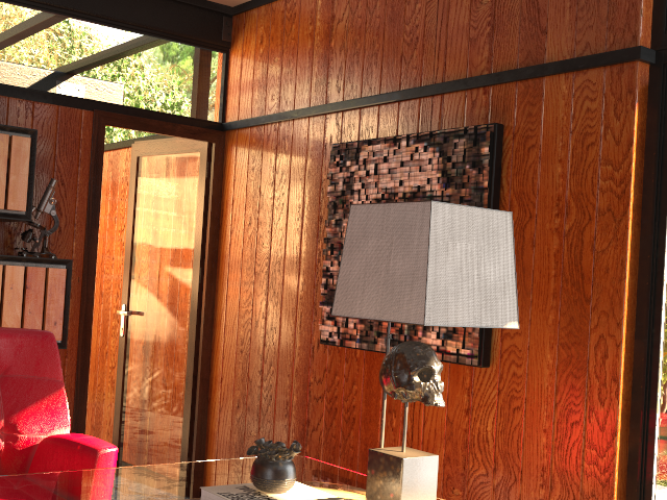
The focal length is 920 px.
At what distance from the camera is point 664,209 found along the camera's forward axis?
9.73ft

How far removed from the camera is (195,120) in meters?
4.70

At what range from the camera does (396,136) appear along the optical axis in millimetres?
3728

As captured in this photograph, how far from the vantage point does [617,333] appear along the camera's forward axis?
2.97 m

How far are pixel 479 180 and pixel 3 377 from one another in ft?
5.85

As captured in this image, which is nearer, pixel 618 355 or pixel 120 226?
pixel 618 355

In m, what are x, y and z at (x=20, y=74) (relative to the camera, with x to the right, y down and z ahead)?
(-1.42, -0.80, 4.12)

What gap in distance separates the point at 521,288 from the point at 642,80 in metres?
0.78

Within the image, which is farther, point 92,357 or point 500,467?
point 92,357

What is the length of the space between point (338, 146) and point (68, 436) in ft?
5.87

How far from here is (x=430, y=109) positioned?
3.67 metres

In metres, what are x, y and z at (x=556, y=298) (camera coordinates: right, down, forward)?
(0.74, 0.16, 3.16)

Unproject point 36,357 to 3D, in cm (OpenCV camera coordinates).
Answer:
(-97, 35, 297)

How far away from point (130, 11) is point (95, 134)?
0.64 metres

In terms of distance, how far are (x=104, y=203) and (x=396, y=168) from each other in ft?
9.00

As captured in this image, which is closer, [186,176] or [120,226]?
[186,176]

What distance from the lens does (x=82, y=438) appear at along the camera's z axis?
108 inches

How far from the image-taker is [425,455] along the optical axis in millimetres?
2221

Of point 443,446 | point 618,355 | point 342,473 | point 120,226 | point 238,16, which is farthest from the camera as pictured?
point 120,226

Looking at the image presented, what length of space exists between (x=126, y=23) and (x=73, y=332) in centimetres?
152

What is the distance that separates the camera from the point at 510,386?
3274mm

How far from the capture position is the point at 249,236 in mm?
4567

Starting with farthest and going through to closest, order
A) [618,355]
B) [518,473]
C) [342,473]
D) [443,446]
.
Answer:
[443,446]
[518,473]
[618,355]
[342,473]
